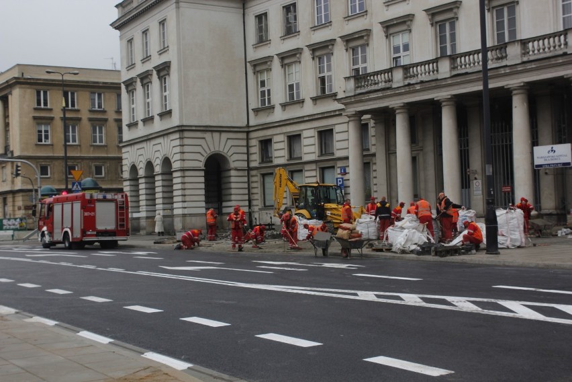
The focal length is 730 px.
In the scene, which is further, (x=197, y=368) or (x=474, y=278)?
(x=474, y=278)

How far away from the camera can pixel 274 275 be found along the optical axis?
54.9 feet

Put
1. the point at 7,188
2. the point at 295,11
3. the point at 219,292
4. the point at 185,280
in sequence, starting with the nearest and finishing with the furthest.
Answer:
the point at 219,292 < the point at 185,280 < the point at 295,11 < the point at 7,188

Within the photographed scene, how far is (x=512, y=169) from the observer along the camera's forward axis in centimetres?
3094

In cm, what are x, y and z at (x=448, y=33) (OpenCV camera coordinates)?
(750, -725, 3372)

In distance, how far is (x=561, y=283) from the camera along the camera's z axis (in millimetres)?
13281

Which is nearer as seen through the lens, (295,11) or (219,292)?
(219,292)

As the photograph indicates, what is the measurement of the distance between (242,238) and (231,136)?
1830 centimetres

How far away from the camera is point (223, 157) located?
46.1 meters

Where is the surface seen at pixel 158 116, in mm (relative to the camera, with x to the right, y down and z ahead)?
(-8311, -4865, 47375)

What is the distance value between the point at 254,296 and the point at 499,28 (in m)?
23.1

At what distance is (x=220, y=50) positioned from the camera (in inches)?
1805

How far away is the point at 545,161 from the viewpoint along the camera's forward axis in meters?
25.5

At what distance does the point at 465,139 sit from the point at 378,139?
5047 mm

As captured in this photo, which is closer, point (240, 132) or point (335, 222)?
point (335, 222)

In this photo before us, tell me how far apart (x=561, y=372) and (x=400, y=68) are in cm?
2654

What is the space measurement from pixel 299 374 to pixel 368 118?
31.8 metres

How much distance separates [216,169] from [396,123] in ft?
59.4

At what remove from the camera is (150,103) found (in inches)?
1935

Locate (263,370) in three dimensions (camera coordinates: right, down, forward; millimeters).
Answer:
(-220, 1760, 7145)

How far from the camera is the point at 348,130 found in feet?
117

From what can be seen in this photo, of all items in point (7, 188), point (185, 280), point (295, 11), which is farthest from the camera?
point (7, 188)

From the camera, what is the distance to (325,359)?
7477 millimetres
